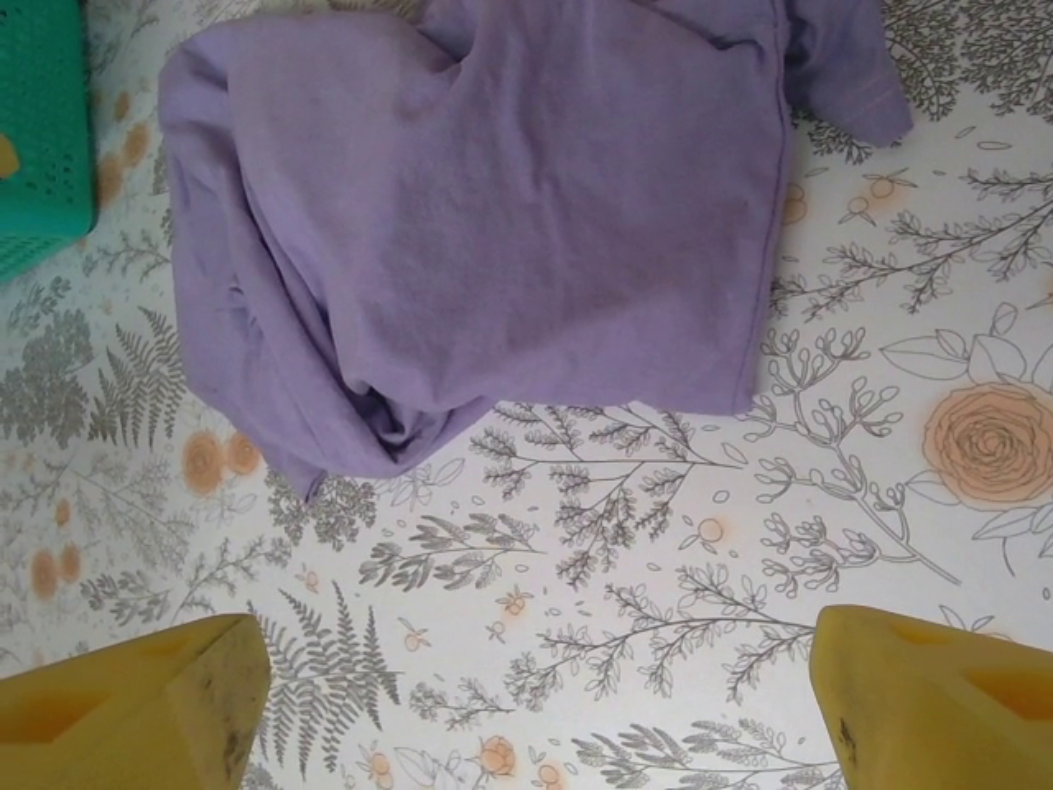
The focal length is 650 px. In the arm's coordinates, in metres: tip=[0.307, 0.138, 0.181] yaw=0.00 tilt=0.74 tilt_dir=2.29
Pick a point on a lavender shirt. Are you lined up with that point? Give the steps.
Lavender shirt: pixel (454, 213)
Going straight down, the gripper lands at: (765, 524)
Error right in the picture ≈ -0.099 m
Error up in the picture ≈ 0.121 m
Picture right, in the arm's axes = (cos(yaw), sin(yaw)) = (cos(0.00), sin(0.00)) = (1.000, 0.000)
Picture up, in the arm's axes = (-sin(yaw), cos(yaw)) = (0.000, 1.000)
Move = error right × picture right + error up × picture up = -0.099 × (1.000, 0.000) + 0.121 × (0.000, 1.000) = (-0.099, 0.121) m
New position = tip + move = (0.307, 0.138) + (-0.099, 0.121) = (0.208, 0.259) m
Length of the move = √((-0.099)² + 0.121²) = 0.156 m
Lined up (within 0.02 m)? 0.156 ≥ 0.02, so no
